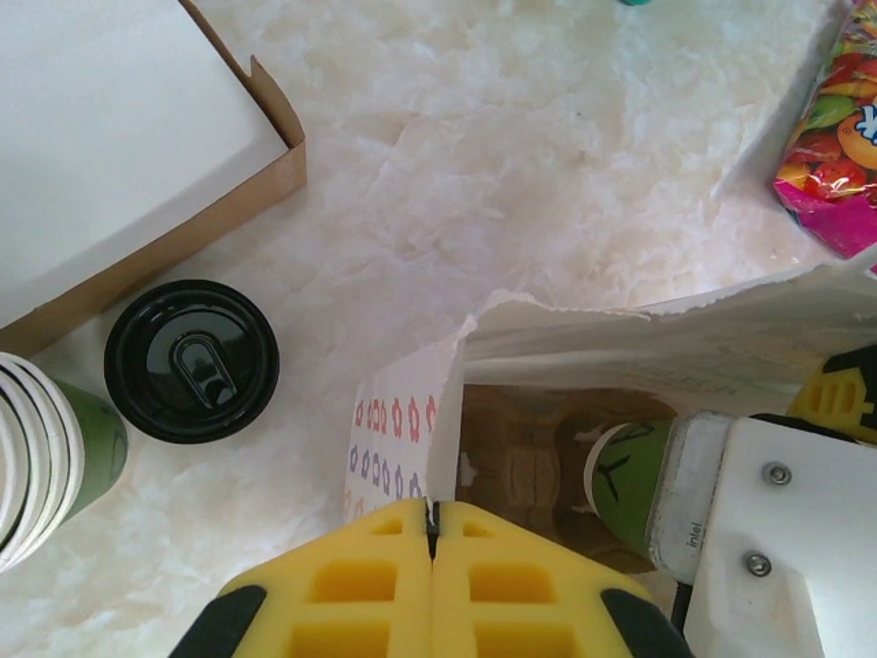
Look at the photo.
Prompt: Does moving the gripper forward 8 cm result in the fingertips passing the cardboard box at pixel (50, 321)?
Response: no

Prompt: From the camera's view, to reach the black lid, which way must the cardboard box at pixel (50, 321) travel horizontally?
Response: right

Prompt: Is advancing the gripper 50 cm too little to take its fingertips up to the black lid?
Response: no

